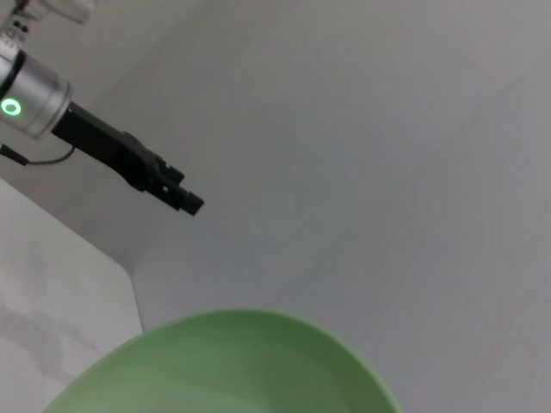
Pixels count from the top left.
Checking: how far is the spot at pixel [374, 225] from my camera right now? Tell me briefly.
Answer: It's 67.3 cm away.
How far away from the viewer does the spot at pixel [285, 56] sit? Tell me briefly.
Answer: It's about 97.1 cm away.
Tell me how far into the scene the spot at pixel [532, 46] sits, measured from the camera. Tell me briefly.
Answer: Roughly 70.4 cm.
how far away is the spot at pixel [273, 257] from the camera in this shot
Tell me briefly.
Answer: Somewhere near 73.8 cm.
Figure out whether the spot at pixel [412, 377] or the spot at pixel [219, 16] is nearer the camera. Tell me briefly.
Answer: The spot at pixel [412, 377] is closer.
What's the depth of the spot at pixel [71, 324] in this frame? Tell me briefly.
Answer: Its depth is about 66.3 cm.
